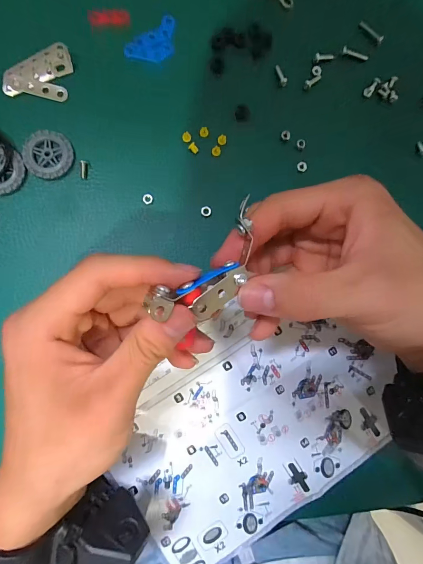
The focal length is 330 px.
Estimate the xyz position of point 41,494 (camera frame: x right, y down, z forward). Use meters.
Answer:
(-0.080, 0.100, 0.155)

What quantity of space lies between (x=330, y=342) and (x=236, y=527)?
0.145 meters

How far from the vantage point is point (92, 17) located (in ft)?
0.785

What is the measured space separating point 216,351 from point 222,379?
0.020m

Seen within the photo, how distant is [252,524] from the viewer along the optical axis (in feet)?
0.758

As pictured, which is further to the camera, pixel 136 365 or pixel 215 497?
pixel 215 497

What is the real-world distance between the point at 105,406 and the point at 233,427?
0.376ft

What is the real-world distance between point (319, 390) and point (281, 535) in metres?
0.193

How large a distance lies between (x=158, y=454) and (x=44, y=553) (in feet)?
0.256

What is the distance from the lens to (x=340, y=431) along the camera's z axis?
238mm

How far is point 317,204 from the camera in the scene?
167 mm

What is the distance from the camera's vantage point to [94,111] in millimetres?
236

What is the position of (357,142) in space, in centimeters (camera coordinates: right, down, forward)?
(11.2, -10.7, 25.2)

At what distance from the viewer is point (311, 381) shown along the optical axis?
23.8 centimetres

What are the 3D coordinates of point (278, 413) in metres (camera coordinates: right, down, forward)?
(0.048, 0.093, 0.232)

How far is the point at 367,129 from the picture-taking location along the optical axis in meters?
0.256

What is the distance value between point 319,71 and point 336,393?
24.4 centimetres

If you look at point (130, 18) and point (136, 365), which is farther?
point (130, 18)

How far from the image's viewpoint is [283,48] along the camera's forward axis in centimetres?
25.1

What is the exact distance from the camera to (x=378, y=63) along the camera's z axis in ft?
0.845
